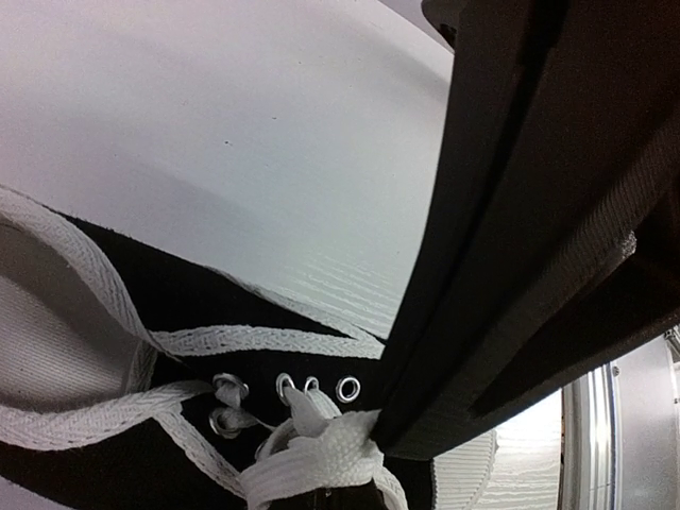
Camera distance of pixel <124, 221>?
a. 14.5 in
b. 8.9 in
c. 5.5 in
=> c.
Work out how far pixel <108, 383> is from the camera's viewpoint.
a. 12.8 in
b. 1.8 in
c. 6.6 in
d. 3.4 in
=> d.
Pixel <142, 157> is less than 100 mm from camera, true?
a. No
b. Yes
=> a.
